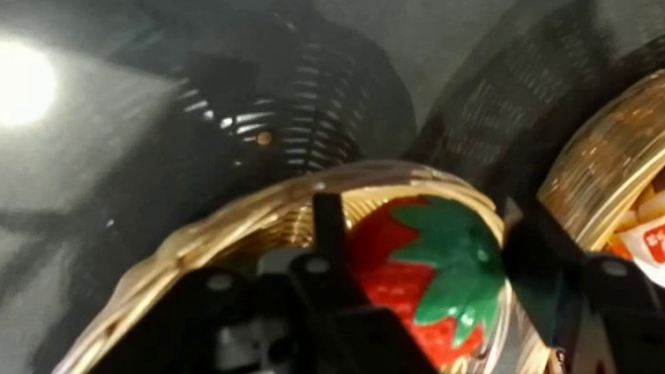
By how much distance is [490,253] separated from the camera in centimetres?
16.2

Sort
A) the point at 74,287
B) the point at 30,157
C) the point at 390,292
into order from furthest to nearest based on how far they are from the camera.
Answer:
the point at 74,287
the point at 30,157
the point at 390,292

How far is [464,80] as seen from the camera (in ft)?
0.841

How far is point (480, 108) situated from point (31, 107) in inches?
6.66

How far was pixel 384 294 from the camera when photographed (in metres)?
0.149

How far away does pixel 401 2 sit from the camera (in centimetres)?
22.7

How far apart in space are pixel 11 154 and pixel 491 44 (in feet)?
0.578

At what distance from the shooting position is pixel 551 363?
0.246 m

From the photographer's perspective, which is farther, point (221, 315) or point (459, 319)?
point (459, 319)

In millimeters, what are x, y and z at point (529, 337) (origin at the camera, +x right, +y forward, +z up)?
(72, 240, -55)

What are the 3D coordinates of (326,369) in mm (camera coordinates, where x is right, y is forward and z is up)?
(-1, 101, -28)

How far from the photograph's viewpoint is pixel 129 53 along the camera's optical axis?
195 mm

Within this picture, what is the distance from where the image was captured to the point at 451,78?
0.830 feet

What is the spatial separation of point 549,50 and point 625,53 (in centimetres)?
4.4

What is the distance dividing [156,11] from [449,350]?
0.128 metres

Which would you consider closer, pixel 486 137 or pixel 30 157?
pixel 30 157

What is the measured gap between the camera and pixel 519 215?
0.522 ft

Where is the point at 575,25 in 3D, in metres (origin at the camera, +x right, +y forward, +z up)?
(0.099, 0.266, 0.066)

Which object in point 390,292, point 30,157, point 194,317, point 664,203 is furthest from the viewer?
point 664,203

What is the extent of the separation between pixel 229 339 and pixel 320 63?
0.135 metres

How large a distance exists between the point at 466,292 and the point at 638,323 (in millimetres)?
54

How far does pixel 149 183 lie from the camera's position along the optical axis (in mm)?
220

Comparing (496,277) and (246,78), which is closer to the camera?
(496,277)
